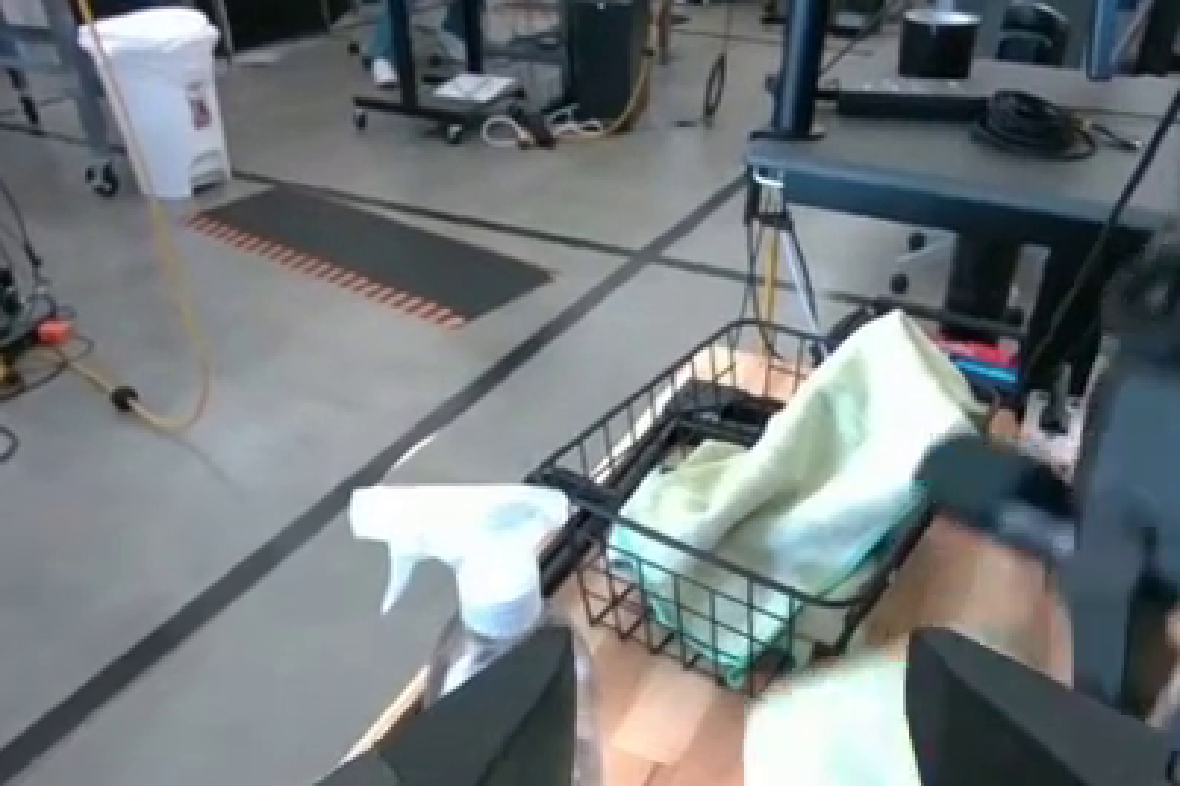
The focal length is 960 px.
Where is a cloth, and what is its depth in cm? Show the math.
Pixel: (798, 504)
Endpoints: (664, 625), (952, 369)
Size in pixels = √((952 − 664)² + (625 − 369)²) = 385 px
Actual size ≈ 24.9 cm
Depth = focal length × actual size / size in pixels = 960 × 24.9 / 385 = 62.1 cm
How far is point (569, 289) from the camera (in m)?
3.120
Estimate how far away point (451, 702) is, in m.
0.085
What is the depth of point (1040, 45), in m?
1.748
